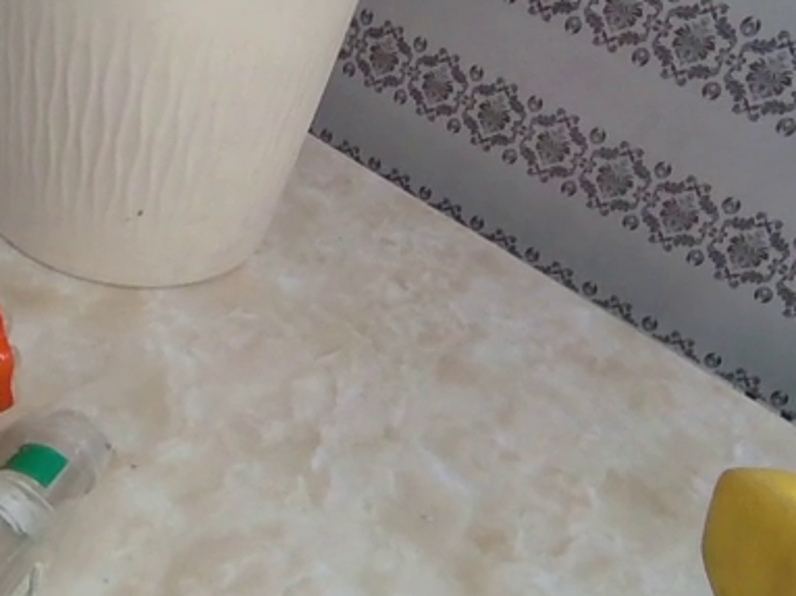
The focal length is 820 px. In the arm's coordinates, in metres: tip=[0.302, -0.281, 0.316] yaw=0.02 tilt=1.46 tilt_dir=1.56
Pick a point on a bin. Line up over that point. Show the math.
Bin: pixel (154, 96)
Where the gripper would land: below the picture
Gap right in the picture ≈ -0.057 m
Gap up in the picture ≈ 0.342 m
Picture right, in the arm's axes = (cos(yaw), sin(yaw)) = (cos(0.02), sin(0.02)) = (1.000, 0.020)
Picture up, in the arm's axes = (-sin(yaw), cos(yaw)) = (-0.020, 1.000)
Move = gap right * picture right + gap up * picture up = -0.057 * (1.000, 0.020) + 0.342 * (-0.020, 1.000) = (-0.064, 0.341) m
Goal = tip + move = (0.302, -0.281) + (-0.064, 0.341) = (0.238, 0.060) m
Distance to move = sqrt((-0.064)^2 + 0.341^2) = 0.347 m
Lined up before the move (within 0.02 m)? 0.347 >= 0.02, so no
